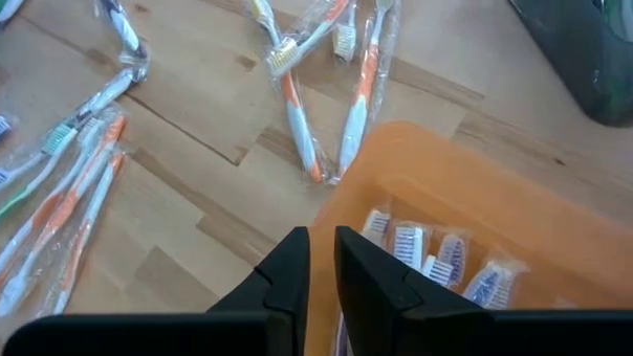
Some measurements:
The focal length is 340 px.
Would the orange tray seen at (x=507, y=224) need to be nudged right or left to be horizontally centred in the image?
left

Going from the blue-bristled heads seen at (x=441, y=270) to the orange tray seen at (x=507, y=224), what are the camera-frame left/right, up/down and forward/back distances? Use meters.
0.055 m to the right, 0.023 m up, 0.027 m forward

